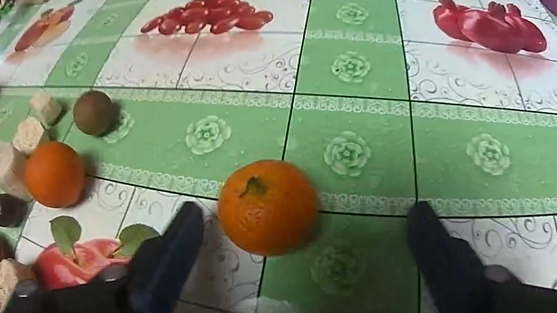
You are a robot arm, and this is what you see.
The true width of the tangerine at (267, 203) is 0.03 meters.
